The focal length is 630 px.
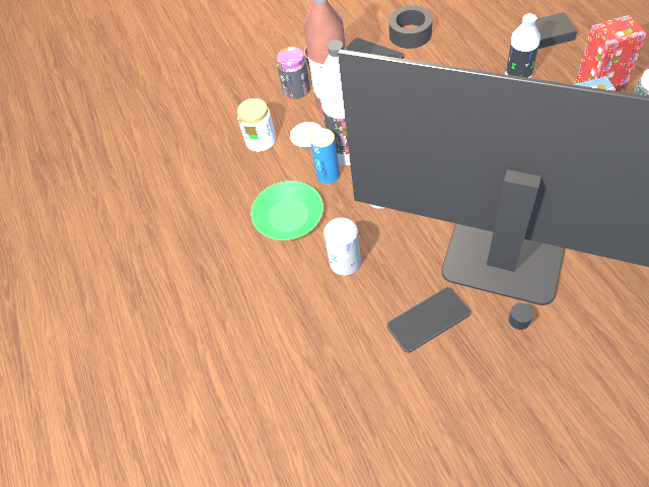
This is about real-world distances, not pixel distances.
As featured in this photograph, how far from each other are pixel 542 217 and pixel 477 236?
0.637 feet

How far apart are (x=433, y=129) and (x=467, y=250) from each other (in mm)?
343

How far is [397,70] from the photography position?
961 mm

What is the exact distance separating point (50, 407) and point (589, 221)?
1.060 m

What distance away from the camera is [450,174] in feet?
3.664

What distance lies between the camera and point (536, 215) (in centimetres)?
112.9

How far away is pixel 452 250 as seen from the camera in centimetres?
129.6

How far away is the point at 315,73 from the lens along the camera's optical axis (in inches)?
57.72

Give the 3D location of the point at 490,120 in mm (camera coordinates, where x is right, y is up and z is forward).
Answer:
(256, 191, 979)

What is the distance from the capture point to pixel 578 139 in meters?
0.950

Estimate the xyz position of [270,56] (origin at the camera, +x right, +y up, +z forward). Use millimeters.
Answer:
(-147, 507, 1698)

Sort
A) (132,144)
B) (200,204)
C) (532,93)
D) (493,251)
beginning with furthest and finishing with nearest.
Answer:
(132,144), (200,204), (493,251), (532,93)

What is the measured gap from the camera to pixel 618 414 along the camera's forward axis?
1095mm

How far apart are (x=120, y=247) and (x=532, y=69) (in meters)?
1.056

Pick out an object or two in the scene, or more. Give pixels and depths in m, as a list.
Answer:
- phone (428, 320): 1.219 m
- monitor (537, 169): 1.033 m
- box (613, 52): 1.373 m
- jar (293, 72): 1.518 m

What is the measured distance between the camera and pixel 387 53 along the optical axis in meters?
1.640

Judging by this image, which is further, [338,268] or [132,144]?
[132,144]

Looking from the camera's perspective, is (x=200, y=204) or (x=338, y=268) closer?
(x=338, y=268)
